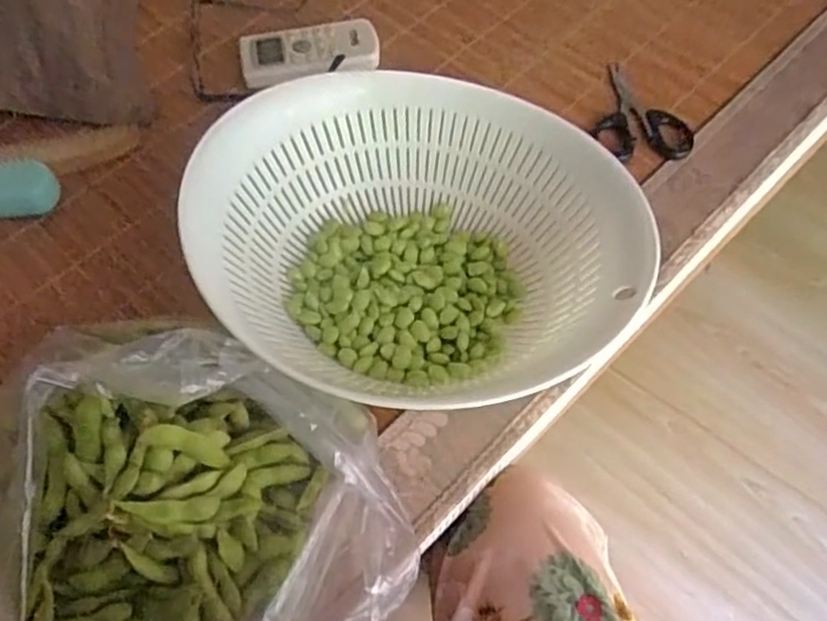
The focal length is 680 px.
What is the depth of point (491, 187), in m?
0.401
